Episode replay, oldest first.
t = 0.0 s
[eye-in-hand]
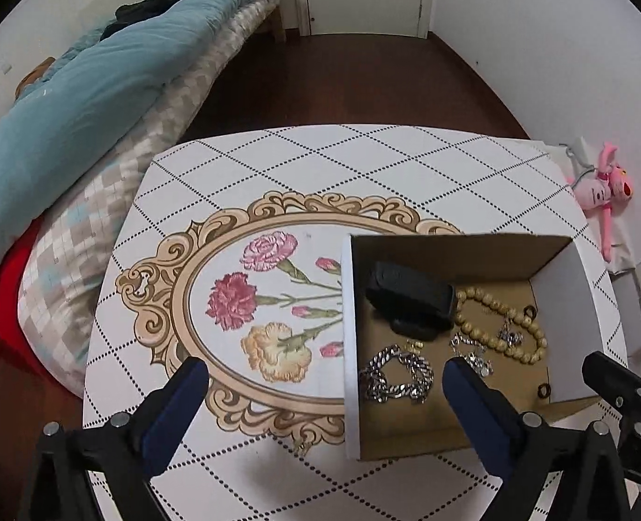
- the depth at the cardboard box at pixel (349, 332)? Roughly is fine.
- Around 134 millimetres.
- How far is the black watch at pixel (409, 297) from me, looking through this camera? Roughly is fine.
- Around 159 millimetres.
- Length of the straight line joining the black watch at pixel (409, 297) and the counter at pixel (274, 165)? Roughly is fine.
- Around 208 millimetres.
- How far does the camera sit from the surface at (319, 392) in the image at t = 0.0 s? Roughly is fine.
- Around 185 millimetres.
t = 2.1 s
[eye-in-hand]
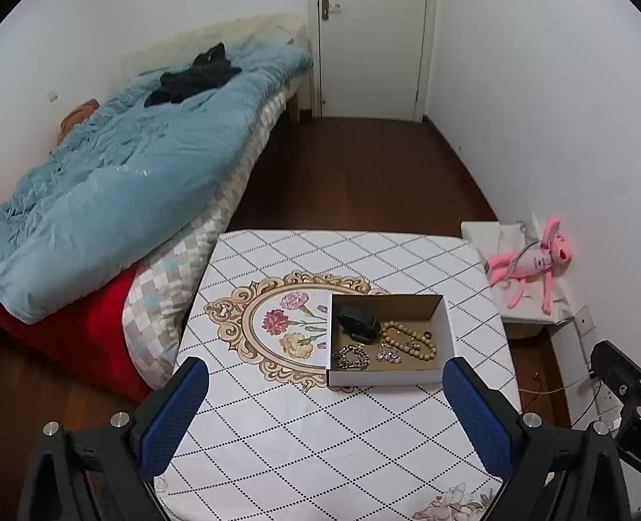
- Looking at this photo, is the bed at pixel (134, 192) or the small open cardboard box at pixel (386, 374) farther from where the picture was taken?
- The bed.
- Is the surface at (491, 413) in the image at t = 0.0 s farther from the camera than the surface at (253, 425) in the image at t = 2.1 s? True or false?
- False.
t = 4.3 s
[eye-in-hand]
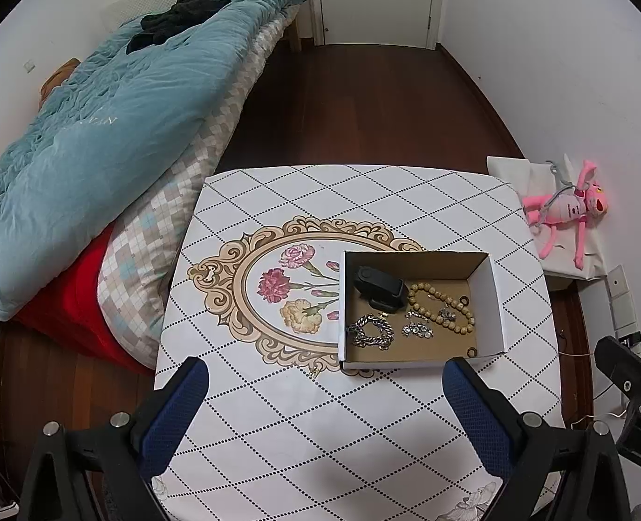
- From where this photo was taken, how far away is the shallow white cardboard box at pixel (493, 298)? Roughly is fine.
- Around 278 millimetres.
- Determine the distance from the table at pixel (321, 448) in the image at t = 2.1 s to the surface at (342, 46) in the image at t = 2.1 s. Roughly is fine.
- Around 2345 millimetres.
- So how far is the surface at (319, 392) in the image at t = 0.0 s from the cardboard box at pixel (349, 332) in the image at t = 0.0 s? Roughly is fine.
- Around 79 millimetres.
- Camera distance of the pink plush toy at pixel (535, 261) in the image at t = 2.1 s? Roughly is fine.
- Around 757 millimetres.
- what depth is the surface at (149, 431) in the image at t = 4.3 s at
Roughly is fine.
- Around 61 millimetres.
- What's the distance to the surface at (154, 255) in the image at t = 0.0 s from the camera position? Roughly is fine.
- Around 249 millimetres.
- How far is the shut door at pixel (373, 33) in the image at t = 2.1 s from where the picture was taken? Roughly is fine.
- Around 1626 millimetres.
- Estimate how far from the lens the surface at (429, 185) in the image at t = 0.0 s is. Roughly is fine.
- Around 267 millimetres.
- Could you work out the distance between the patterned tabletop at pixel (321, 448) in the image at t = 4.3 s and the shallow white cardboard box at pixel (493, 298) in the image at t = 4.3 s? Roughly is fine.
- Around 260 millimetres.
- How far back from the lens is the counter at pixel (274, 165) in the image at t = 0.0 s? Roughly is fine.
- Around 292 millimetres.
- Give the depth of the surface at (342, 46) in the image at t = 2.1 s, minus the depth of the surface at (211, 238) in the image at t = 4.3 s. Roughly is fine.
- 1299 millimetres.
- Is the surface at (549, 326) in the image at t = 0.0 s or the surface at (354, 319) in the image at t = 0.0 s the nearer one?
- The surface at (354, 319) in the image at t = 0.0 s.
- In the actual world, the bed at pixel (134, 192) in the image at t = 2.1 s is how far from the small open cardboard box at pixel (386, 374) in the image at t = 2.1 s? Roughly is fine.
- Around 558 millimetres.
